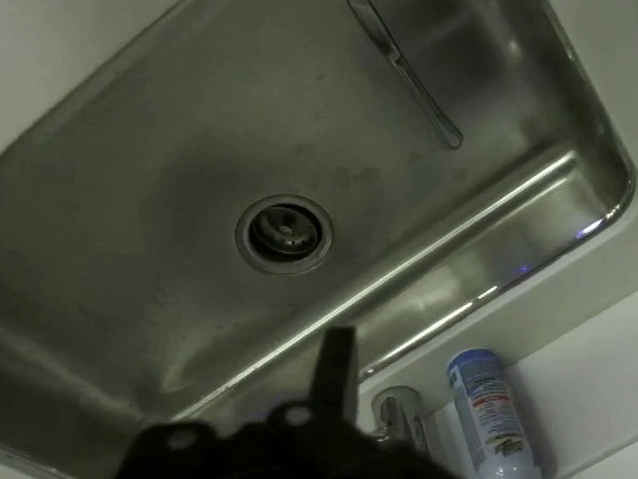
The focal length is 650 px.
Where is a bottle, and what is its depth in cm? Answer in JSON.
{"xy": [507, 470], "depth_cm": 68.0}
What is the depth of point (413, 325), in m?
0.846
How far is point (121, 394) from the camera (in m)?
1.002
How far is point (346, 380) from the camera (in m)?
0.132
